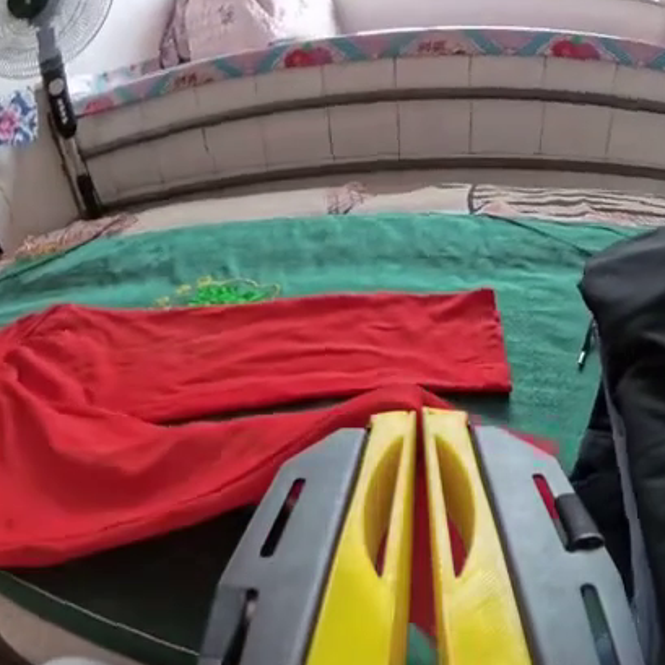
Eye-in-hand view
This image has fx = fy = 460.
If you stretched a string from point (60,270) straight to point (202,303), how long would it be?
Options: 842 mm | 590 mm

590 mm

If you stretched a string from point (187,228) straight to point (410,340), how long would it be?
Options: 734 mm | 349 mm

734 mm

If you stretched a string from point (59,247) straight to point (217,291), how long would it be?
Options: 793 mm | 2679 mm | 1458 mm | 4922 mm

793 mm

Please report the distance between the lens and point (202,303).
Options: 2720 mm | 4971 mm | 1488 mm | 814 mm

814 mm

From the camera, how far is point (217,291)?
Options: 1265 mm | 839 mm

839 mm

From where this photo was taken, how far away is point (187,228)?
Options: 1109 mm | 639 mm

1109 mm

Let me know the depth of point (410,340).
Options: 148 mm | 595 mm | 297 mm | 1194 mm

595 mm

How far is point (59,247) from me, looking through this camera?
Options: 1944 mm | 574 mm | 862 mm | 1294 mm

1294 mm

